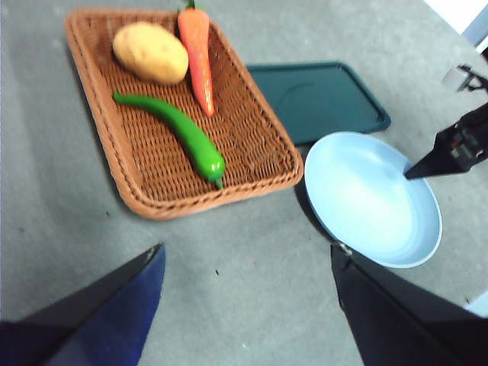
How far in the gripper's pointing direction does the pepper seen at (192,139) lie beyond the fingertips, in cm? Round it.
The pepper seen at (192,139) is 26 cm ahead.
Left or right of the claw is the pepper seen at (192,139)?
The pepper seen at (192,139)? left.
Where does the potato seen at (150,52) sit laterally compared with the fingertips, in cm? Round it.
Best guess: 11 cm to the left.
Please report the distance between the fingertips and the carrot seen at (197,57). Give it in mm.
I estimate 362 mm.
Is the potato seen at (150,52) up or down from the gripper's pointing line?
Move the gripper up.
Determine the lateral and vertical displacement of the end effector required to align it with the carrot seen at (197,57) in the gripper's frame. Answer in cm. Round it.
Go 7 cm to the left and 7 cm up.
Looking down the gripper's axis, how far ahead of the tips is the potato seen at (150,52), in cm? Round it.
That'd be 32 cm.
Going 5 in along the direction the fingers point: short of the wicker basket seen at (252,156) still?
Yes.
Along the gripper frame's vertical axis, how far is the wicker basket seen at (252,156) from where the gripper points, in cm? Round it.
It's 4 cm down in the gripper's frame.
